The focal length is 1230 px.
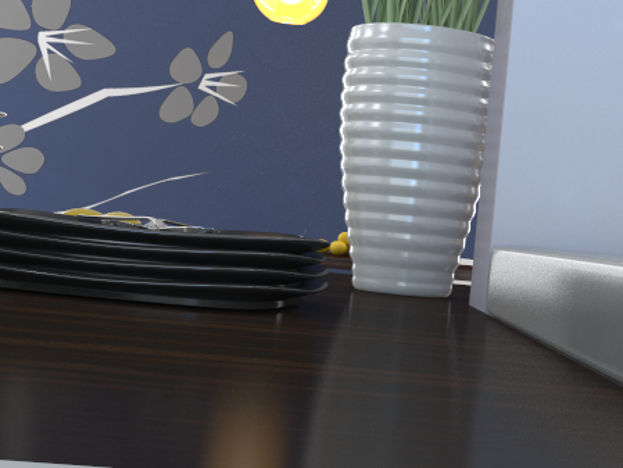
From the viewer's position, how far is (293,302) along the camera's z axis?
2.74ft

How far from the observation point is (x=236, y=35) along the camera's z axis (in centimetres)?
735

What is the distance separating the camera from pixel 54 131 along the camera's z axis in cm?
737

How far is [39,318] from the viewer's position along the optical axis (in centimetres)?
60

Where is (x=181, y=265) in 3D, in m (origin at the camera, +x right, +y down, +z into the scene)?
(-0.07, 0.02, 0.72)

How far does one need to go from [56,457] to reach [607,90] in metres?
0.77

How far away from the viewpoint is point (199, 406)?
368 millimetres

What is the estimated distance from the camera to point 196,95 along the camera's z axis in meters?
7.36

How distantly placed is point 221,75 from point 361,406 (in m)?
7.05

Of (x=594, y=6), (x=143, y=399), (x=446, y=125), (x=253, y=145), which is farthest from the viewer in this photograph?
(x=253, y=145)

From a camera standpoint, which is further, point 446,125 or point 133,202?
point 133,202

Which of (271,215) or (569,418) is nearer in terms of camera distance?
(569,418)

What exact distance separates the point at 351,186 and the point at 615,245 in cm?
27

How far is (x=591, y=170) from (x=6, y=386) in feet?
2.23

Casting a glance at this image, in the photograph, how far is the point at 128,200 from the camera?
7.36 meters

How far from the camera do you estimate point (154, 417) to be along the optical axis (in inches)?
13.5

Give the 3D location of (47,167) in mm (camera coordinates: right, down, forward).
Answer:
(-1510, -386, 7368)

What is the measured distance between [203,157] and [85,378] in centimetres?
699

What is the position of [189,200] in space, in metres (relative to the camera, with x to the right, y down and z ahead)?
(-0.71, -0.20, 7.36)

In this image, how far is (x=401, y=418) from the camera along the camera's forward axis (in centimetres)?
37

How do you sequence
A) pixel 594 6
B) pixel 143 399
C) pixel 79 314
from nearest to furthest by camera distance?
pixel 143 399 < pixel 79 314 < pixel 594 6

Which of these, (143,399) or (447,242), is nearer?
(143,399)

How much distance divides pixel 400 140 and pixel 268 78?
6.31 meters
